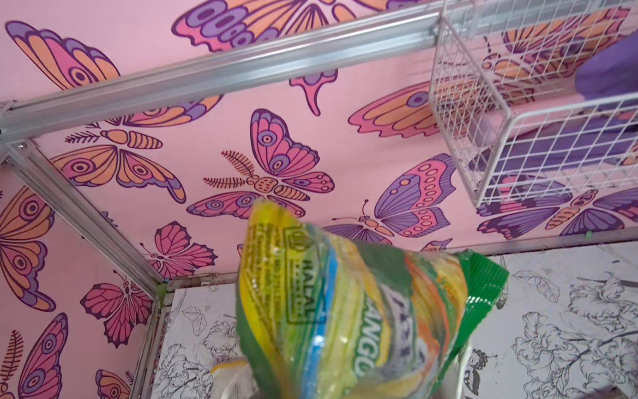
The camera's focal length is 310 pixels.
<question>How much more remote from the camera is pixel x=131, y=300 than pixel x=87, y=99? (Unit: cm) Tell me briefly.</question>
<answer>Roughly 25.5 cm farther from the camera.</answer>
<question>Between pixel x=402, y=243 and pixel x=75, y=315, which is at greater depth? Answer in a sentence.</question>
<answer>Pixel x=402, y=243 is the farther one.</answer>
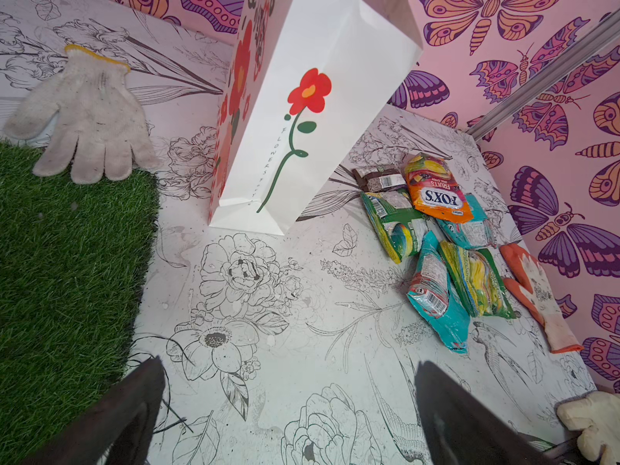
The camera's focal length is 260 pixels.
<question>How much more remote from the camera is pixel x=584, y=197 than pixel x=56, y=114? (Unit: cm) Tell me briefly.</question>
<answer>Roughly 38.9 cm farther from the camera.</answer>
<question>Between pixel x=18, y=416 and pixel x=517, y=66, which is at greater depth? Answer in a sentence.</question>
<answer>Pixel x=517, y=66 is the farther one.</answer>
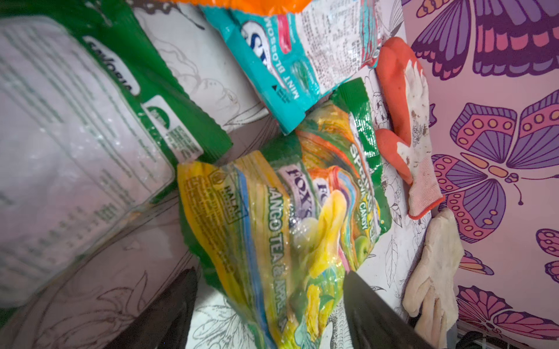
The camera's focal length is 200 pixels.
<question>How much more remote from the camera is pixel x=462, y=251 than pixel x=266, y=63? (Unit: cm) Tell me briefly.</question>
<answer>Roughly 30.0 cm farther from the camera.</answer>
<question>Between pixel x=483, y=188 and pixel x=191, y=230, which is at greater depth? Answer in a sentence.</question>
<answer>Pixel x=483, y=188 is the farther one.</answer>
